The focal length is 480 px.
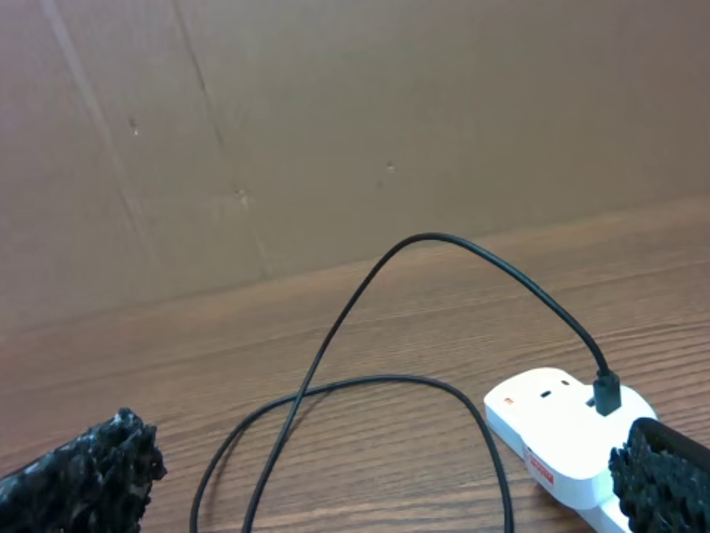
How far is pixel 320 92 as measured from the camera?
0.564 meters

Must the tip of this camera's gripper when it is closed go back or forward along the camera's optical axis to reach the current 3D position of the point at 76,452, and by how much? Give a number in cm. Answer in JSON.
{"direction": "back", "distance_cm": 1.7}

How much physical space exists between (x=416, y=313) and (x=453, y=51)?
0.300 meters

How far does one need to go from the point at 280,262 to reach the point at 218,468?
12.95 inches

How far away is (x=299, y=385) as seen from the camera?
1.412ft

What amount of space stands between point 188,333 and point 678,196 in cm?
62.9

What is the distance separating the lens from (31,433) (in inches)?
18.57

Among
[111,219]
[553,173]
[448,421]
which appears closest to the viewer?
[448,421]

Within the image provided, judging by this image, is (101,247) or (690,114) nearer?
(690,114)

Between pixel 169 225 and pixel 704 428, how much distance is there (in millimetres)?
605

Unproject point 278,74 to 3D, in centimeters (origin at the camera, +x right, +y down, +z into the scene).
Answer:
(-8.6, -22.1, 56.0)

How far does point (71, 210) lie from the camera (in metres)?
0.646

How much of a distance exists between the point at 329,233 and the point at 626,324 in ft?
1.216

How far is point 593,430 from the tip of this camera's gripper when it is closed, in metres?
0.188

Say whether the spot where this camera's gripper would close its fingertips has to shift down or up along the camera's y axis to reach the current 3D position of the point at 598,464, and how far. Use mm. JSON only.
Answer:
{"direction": "down", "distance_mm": 61}

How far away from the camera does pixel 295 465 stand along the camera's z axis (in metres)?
0.346

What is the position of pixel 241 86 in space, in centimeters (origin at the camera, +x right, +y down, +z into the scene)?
(-13.0, -20.9, 56.8)

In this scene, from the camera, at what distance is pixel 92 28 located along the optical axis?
55.6 cm

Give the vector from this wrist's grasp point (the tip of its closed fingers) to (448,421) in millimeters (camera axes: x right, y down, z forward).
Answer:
(62, 78, 251)

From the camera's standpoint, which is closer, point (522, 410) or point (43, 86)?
point (522, 410)

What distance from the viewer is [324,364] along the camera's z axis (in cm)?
44.8

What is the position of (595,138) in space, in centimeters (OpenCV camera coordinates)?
(29.3, -15.6, 56.1)

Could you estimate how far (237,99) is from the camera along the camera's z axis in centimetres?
57.5

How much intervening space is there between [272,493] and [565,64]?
527mm

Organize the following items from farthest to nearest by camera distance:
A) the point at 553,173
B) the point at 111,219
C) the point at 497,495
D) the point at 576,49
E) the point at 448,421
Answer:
the point at 111,219 > the point at 553,173 > the point at 576,49 > the point at 448,421 > the point at 497,495

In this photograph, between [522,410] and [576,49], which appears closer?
[522,410]

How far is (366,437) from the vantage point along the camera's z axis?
1.157ft
